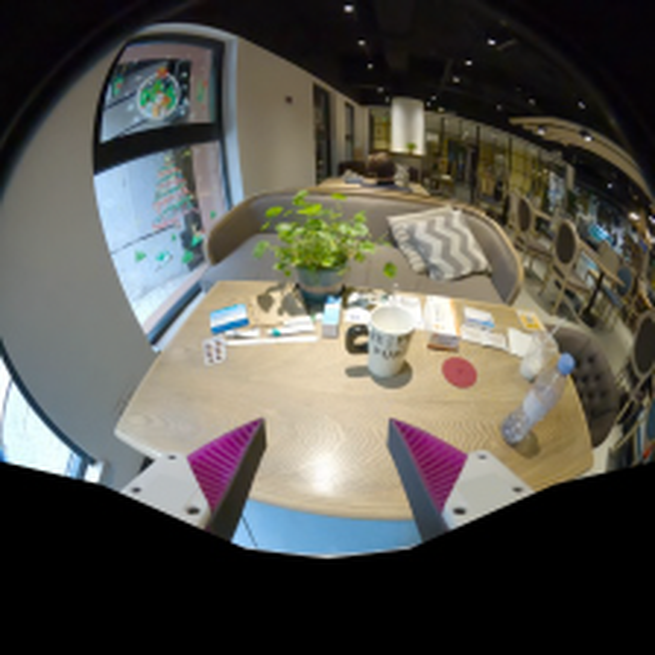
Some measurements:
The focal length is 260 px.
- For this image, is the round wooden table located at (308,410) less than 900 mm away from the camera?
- yes
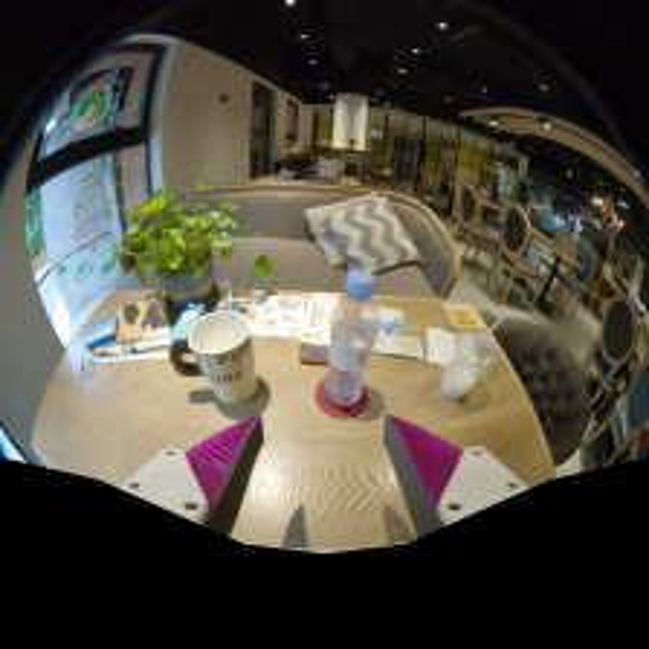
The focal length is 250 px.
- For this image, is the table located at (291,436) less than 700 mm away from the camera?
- yes
